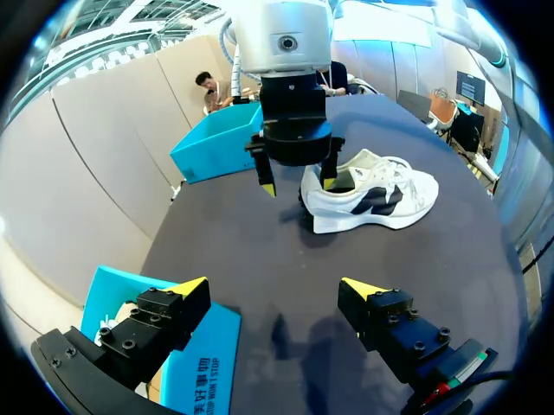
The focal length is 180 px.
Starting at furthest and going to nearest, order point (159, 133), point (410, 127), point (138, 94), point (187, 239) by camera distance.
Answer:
1. point (159, 133)
2. point (138, 94)
3. point (410, 127)
4. point (187, 239)

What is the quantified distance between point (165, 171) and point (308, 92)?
85.15 inches

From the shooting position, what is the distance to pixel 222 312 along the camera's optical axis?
0.221 metres

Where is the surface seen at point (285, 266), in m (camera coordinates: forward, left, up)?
(0.307, -0.017, -0.095)

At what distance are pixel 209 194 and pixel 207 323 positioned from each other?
1.320ft

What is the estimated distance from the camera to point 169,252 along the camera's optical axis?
407 mm

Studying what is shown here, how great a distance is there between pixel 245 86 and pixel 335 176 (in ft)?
8.273

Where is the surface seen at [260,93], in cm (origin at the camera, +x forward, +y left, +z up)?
(16.0, 1.5, 12.1)

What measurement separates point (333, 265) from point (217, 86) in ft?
8.264

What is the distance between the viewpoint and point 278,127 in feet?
0.547

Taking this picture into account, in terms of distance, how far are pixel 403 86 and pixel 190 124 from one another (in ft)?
9.321

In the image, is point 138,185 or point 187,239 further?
point 138,185

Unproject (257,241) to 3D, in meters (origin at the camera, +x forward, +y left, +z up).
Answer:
(0.360, 0.036, -0.059)

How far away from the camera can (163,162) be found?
1785 millimetres

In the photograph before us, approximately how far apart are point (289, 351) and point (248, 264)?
0.569ft

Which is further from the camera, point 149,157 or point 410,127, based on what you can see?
point 149,157

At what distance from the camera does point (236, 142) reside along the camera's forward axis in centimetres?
47.6

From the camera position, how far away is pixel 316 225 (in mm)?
324

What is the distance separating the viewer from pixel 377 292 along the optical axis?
0.243ft

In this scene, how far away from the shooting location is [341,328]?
0.695 feet

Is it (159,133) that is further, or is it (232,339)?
(159,133)

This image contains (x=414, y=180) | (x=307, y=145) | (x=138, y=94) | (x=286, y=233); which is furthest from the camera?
(x=138, y=94)

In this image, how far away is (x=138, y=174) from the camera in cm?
136.9
